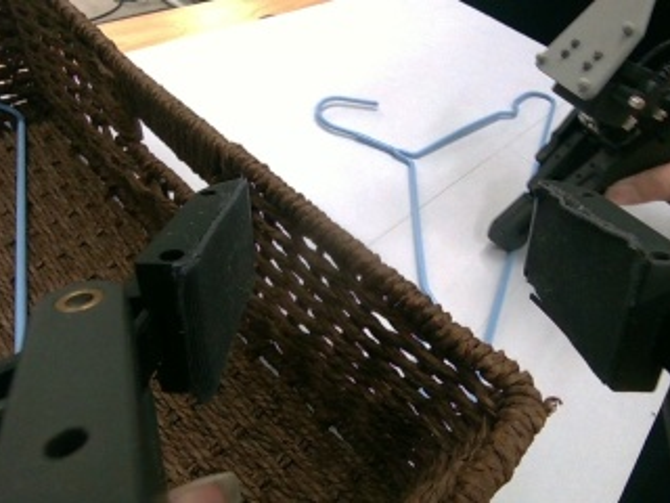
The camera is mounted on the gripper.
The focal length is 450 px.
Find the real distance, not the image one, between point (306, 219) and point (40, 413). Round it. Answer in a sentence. The vector from point (306, 219) to point (40, 413) has a length of 12cm.
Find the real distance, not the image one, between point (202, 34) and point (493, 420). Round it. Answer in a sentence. The vector from point (202, 34) to point (493, 420) has a length of 46cm.
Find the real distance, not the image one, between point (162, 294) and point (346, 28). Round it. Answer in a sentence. The vector from point (162, 294) to point (346, 28) has a length of 51cm.
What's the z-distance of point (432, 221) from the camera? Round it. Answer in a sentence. Point (432, 221) has a depth from the camera of 33cm.
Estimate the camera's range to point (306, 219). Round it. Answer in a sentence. Point (306, 219) is at a depth of 17cm.
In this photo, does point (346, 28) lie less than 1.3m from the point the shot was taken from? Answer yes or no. Yes
